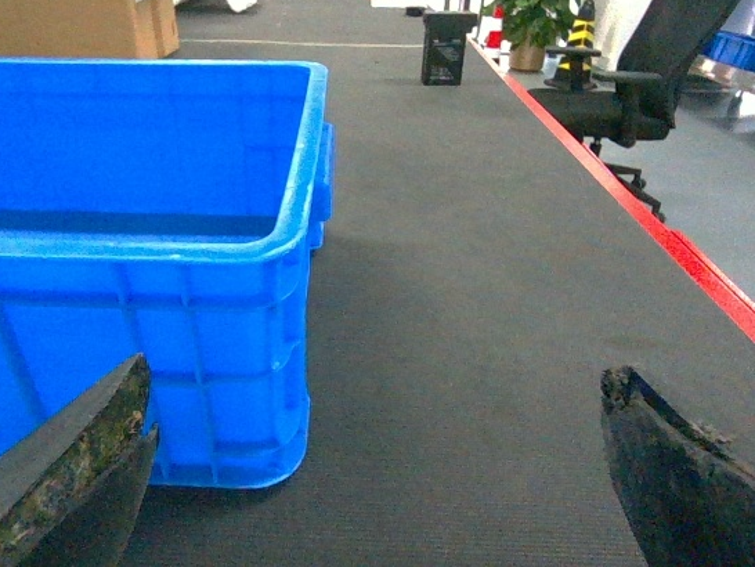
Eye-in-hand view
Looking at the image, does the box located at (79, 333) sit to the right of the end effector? no
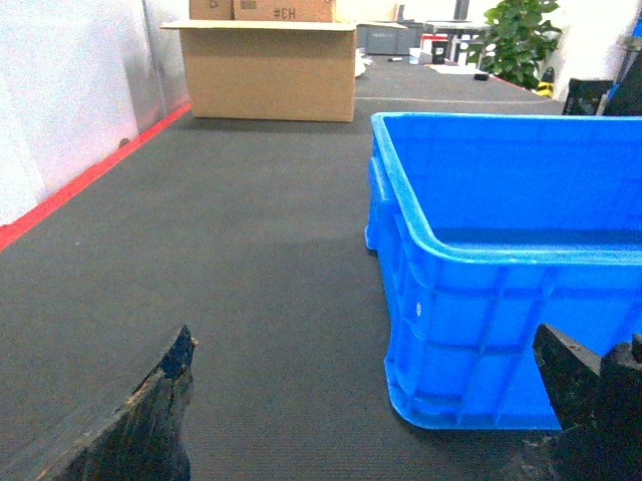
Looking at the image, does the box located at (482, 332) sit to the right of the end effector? yes
